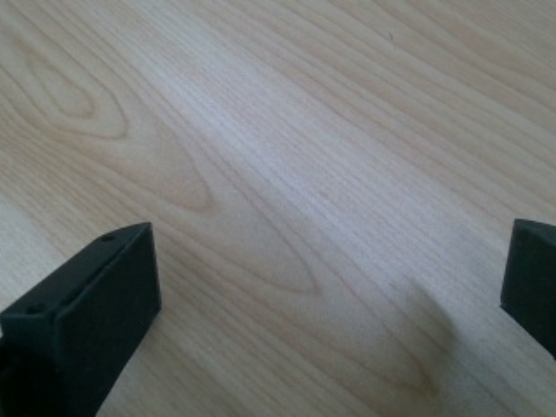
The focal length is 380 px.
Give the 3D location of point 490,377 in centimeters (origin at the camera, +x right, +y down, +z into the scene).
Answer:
(5.9, 4.7, 10.2)

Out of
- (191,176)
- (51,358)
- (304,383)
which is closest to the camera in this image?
(51,358)

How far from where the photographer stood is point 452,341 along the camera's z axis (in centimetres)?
10.5

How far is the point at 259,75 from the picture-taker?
0.448 ft

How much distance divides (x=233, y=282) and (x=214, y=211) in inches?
0.88

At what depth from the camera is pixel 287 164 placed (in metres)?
0.12

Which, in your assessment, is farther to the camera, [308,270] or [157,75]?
[157,75]

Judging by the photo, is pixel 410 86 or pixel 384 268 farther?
pixel 410 86

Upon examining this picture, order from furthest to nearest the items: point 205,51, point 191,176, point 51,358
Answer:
point 205,51, point 191,176, point 51,358

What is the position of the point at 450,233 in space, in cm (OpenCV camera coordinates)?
(5.5, 0.8, 11.8)

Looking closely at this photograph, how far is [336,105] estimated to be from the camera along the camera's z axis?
0.441 feet

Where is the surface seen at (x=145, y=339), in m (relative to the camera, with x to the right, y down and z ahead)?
(-0.034, 0.034, 0.099)

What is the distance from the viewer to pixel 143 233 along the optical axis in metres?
0.08

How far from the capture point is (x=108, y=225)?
0.11m

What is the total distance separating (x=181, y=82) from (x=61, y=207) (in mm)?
56

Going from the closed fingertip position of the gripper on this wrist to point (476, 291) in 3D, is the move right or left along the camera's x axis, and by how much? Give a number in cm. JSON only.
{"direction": "right", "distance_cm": 4.6}

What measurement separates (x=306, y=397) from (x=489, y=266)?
0.07 m

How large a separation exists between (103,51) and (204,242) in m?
0.08

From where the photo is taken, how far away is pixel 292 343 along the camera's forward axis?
0.331 ft

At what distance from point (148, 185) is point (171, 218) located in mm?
13

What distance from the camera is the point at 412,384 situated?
0.10 metres

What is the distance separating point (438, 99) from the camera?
140mm

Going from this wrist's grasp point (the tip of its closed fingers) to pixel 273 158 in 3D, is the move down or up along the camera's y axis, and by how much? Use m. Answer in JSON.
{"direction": "up", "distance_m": 0.023}

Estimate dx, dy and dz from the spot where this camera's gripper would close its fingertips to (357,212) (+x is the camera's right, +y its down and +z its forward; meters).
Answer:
(0.011, -0.005, 0.006)

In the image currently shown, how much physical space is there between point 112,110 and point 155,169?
2.7 cm

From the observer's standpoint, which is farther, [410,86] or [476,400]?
[410,86]

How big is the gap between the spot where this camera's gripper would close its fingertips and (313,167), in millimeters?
23
